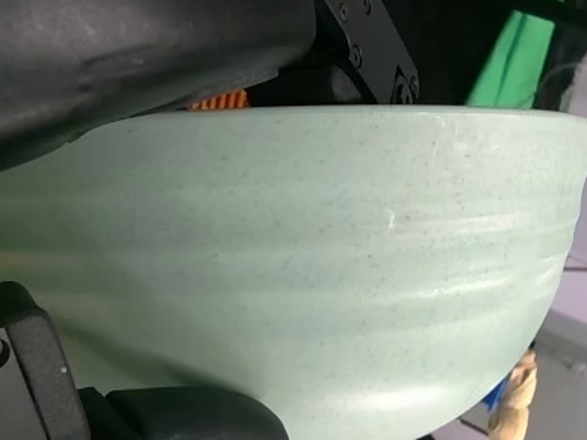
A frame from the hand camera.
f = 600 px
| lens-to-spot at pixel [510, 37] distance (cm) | 76 |
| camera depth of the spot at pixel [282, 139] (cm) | 8 |
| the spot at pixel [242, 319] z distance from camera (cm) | 9 |
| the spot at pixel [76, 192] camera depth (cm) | 8 |
